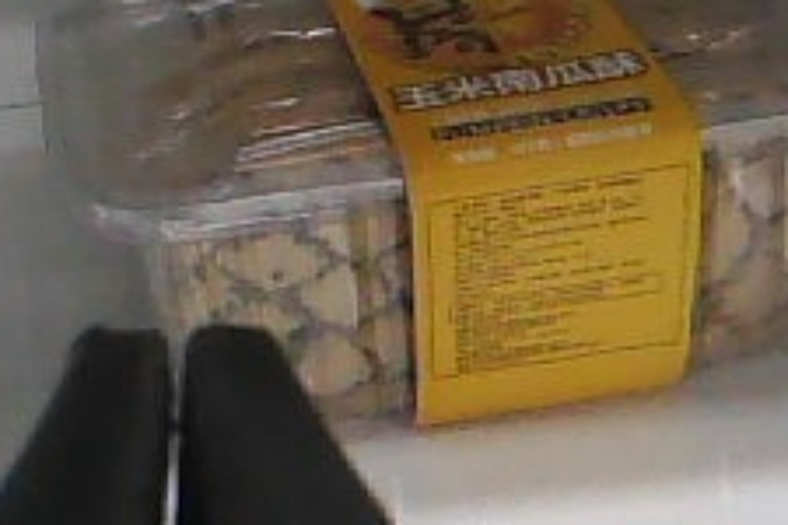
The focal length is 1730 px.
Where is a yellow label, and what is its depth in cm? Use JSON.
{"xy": [548, 138], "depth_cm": 42.5}
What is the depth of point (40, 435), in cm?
10.0
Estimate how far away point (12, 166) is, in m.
0.65
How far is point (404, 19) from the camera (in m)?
0.49
